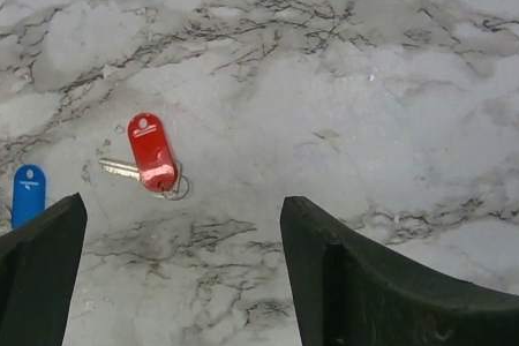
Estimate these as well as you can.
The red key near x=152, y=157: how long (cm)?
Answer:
approx. 5.0 centimeters
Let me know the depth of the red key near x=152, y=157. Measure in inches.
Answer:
approx. 10.8 inches
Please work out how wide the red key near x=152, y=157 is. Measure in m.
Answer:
approx. 0.022 meters
